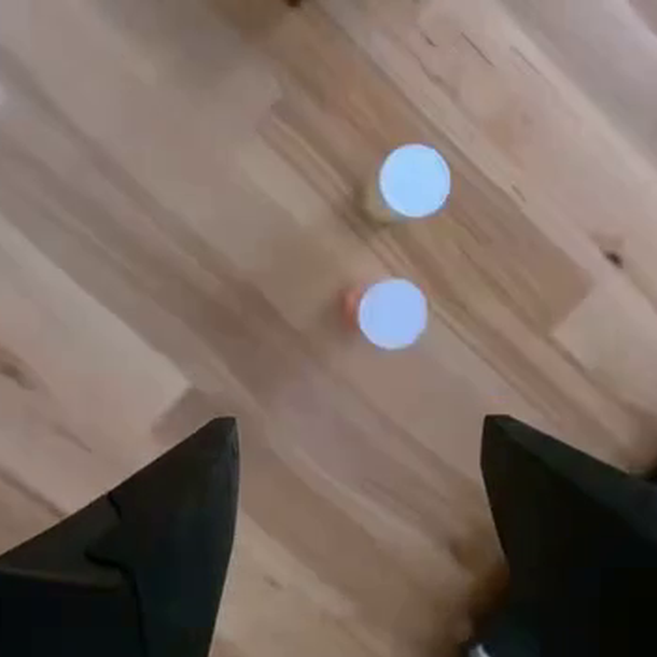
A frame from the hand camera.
Operator: I'd like to know the width of the white cap located at [394, 310]. (in cm) Format: JSON
Robot: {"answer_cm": 2.5}
Operator: Give me the depth of the white cap located at [394, 310]. (in cm) Format: JSON
Robot: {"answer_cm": 21.8}
